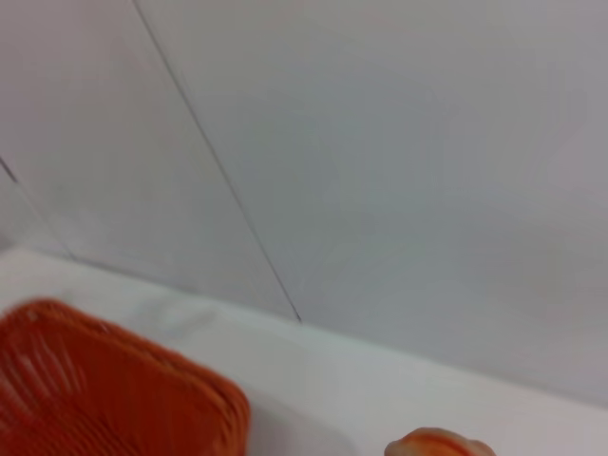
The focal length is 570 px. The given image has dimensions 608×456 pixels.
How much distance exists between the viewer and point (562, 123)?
23.8 cm

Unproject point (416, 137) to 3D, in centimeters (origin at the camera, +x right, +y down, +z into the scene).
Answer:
(5.3, -4.6, 28.6)

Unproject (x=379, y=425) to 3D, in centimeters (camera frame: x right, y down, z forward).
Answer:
(4.4, 12.6, 37.2)

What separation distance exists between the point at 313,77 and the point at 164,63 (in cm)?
12.0

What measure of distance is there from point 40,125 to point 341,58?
1.229ft

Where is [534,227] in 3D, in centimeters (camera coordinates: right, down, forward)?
(10.8, -0.1, 27.9)

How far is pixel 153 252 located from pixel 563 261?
0.403 metres

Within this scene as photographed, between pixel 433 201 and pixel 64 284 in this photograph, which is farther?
pixel 64 284

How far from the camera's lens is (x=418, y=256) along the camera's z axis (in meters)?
0.341

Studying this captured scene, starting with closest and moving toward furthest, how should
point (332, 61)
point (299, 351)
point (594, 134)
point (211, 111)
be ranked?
point (594, 134) → point (332, 61) → point (211, 111) → point (299, 351)

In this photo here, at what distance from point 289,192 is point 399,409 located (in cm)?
15.9

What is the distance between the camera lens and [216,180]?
42.2cm

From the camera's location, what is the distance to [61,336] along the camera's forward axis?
45.0 centimetres

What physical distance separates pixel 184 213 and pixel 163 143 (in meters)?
0.071

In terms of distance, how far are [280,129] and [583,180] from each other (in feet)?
0.555

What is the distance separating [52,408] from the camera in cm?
47.1

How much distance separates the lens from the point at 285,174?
36.7 centimetres

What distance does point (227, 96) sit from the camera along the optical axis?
1.161ft

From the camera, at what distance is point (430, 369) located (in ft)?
1.289

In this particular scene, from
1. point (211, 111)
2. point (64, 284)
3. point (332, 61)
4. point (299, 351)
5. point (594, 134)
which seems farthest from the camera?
point (64, 284)

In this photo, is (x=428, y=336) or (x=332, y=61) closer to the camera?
(x=332, y=61)

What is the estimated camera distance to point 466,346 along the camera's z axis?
367 mm

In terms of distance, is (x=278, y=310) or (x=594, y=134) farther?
(x=278, y=310)
